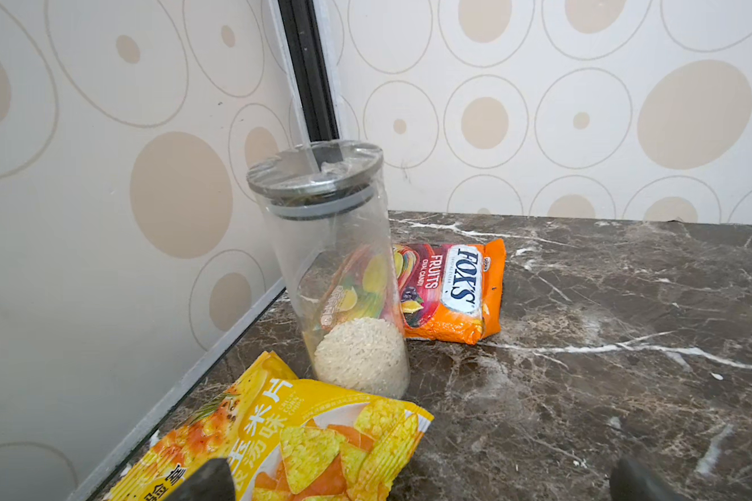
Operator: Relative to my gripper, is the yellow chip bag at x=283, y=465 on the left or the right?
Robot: My answer: left.
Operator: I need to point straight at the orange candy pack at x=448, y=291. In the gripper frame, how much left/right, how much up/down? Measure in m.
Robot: The gripper should go 0.020 m right and 0.069 m down.
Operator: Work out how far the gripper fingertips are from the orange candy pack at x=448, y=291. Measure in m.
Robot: 0.213 m away.
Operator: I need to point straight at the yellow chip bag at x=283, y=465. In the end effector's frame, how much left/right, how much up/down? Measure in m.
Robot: The alignment correction needed for the yellow chip bag at x=283, y=465 in the gripper's frame is 0.067 m left and 0.078 m down.
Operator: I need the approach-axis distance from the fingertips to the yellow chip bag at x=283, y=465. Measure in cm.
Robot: About 6.1 cm, forward only.
